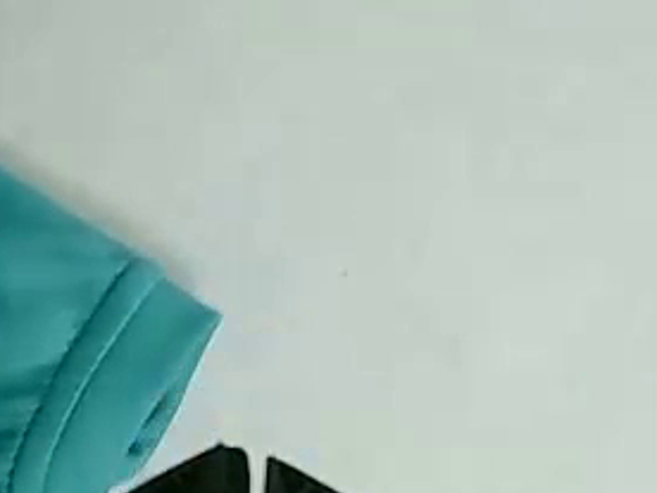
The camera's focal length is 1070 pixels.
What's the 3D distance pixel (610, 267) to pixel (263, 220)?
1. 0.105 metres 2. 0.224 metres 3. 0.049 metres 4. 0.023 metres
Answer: 1
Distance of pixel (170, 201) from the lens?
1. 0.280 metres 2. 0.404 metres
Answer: 1
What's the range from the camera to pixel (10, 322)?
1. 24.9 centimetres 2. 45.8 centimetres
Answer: 1
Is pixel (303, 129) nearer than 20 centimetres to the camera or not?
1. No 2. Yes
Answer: 1
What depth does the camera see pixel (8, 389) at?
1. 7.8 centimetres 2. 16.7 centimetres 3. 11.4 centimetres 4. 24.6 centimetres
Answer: 4
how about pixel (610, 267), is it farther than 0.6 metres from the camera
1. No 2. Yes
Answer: 1
